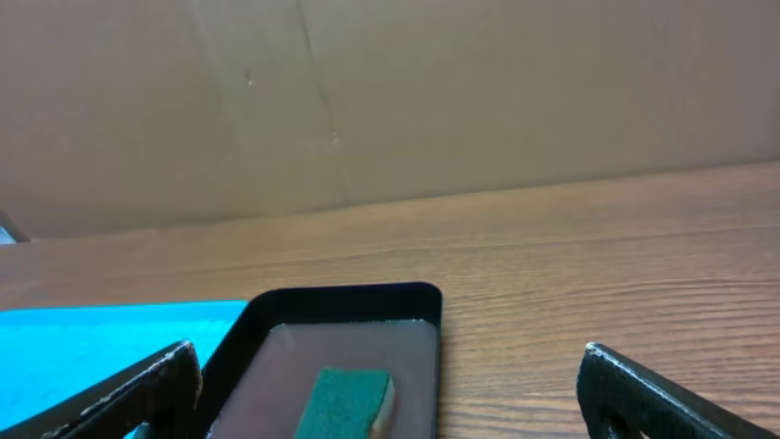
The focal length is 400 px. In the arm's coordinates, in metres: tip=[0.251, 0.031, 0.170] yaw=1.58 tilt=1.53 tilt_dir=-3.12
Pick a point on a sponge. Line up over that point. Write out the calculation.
Sponge: pixel (354, 394)
Where the gripper would land: below the picture
Gap right in the picture ≈ -0.051 m
Gap up in the picture ≈ 0.120 m
Picture right, in the arm's axes = (cos(yaw), sin(yaw)) = (cos(1.58), sin(1.58)) = (-0.009, 1.000)
Picture up, in the arm's axes = (-sin(yaw), cos(yaw)) = (-1.000, -0.009)
Move = gap right · picture right + gap up · picture up = -0.051 · (-0.009, 1.000) + 0.120 · (-1.000, -0.009) = (-0.120, -0.052) m
Goal = tip + move = (0.251, 0.031) + (-0.120, -0.052) = (0.131, -0.021) m
Length of the move = √((-0.120)² + (-0.052)²) = 0.131 m
Already lined up (within 0.02 m)? 0.131 ≥ 0.02, so no
